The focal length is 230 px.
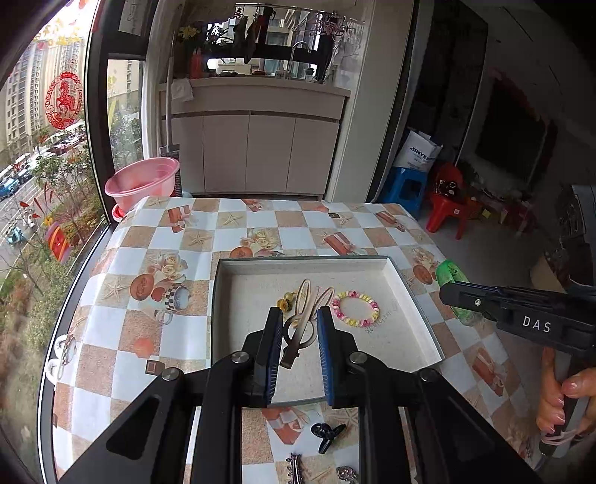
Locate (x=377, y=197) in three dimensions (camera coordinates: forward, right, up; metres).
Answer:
(1.652, 0.584, 0.441)

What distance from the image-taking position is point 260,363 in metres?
0.078

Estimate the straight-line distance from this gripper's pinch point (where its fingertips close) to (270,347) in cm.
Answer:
4.6

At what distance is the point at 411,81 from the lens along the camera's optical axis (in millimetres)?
1001

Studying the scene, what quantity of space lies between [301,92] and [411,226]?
3.586ft

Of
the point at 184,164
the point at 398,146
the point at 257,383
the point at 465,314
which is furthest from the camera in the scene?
the point at 398,146

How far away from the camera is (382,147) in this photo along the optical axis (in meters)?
1.352

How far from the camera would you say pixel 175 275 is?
326mm

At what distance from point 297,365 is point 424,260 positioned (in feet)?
1.176

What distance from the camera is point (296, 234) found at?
457mm

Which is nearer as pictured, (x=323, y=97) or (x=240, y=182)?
(x=323, y=97)

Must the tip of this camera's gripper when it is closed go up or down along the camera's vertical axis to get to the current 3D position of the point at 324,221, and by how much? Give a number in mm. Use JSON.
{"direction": "up", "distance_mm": 110}

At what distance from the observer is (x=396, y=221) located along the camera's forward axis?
0.564m

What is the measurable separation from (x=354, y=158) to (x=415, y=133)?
520 millimetres

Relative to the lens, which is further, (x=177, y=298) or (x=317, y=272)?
(x=317, y=272)

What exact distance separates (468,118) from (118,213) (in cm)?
282.6

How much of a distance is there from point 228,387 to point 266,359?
0.020 metres

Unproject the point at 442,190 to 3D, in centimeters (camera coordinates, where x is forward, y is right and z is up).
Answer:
(162.9, 120.4, 54.3)

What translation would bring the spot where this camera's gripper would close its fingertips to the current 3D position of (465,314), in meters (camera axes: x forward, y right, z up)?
(0.035, 0.151, -0.020)

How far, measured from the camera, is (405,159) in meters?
1.453

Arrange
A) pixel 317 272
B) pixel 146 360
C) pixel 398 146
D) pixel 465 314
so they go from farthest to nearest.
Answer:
1. pixel 398 146
2. pixel 317 272
3. pixel 146 360
4. pixel 465 314

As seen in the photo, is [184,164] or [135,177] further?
[184,164]

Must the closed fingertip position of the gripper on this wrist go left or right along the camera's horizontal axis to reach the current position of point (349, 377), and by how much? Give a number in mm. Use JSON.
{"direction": "right", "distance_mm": 18}

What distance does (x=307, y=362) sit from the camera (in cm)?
26.2

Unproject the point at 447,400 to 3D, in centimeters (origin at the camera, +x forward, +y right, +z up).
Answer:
(5.1, 4.7, -4.7)

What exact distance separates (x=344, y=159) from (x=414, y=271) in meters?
1.151

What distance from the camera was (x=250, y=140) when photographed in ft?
4.270
